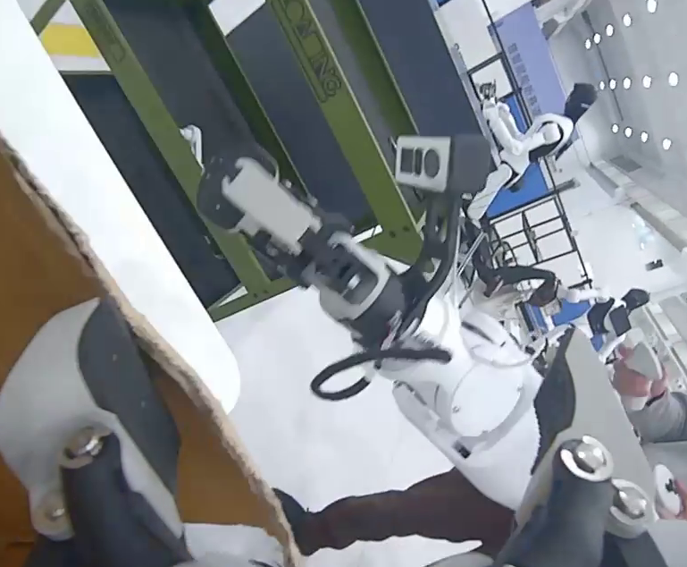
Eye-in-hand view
How far from the camera would you say the point at (593, 364) is? Answer in cm. No need to be exact. Write numbers in words.
Ten centimetres

depth from camera for the point at (435, 139)
Answer in cm. No need to be exact. Write numbers in words.
Twenty-seven centimetres

In this image, which is closer: the point at (462, 114) or the point at (45, 371)?
The point at (45, 371)

How far into the scene is the point at (511, 395), counting from the camera? Answer in cm. No need to be exact. Write numbers in words.
Thirty-four centimetres

From the camera's point of view, is the point at (178, 12) or the point at (249, 336) farther away?
The point at (249, 336)

